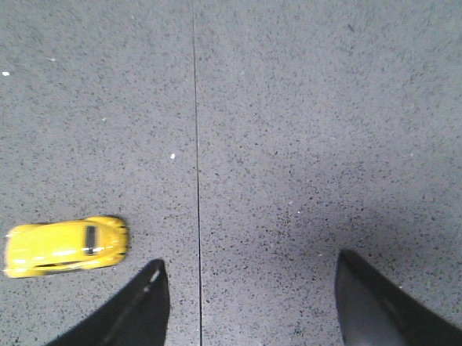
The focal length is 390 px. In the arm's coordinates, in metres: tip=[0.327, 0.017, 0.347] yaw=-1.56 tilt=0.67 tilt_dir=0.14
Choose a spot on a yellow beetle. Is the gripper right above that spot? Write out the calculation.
Yellow beetle: pixel (89, 243)
Spot straight below the gripper: (285, 294)
Offset right in the image ≈ -0.166 m
Offset up in the image ≈ 0.046 m
Image right, in the arm's axes = (cos(yaw), sin(yaw)) = (cos(-1.56), sin(-1.56)) = (0.011, -1.000)
Image up, in the arm's axes = (-sin(yaw), cos(yaw)) = (1.000, 0.011)
Move = offset right × image right + offset up × image up = -0.166 × (0.011, -1.000) + 0.046 × (1.000, 0.011) = (0.044, 0.167) m
Goal = tip + move = (0.327, 0.017) + (0.044, 0.167) = (0.371, 0.184) m
Distance to move = √(0.044² + 0.167²) = 0.173 m
Lined up (within 0.02 m)? 0.173 ≥ 0.02, so no
